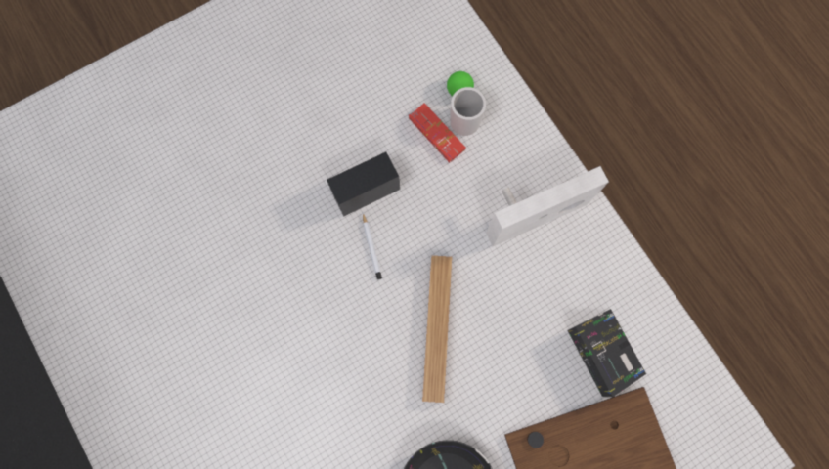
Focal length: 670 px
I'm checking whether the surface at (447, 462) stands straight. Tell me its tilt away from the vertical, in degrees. 90 deg
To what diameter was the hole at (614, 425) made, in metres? 0.011 metres
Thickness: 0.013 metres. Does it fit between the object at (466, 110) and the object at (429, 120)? no
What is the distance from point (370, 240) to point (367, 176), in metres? 0.097 metres
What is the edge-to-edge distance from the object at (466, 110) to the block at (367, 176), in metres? 0.111 metres
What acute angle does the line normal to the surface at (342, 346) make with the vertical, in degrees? 0 deg
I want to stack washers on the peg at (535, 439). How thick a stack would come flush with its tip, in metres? 0.007 metres
